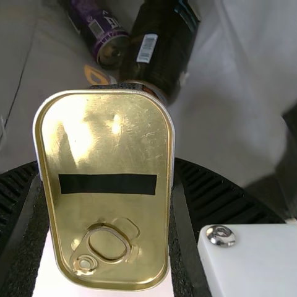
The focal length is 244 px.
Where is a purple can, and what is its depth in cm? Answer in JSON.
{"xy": [99, 31], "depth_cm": 29.9}
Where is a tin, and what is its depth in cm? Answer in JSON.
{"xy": [108, 149], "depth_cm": 9.6}
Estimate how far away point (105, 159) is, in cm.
9.8
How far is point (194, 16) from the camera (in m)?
0.275
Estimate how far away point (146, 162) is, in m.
0.097
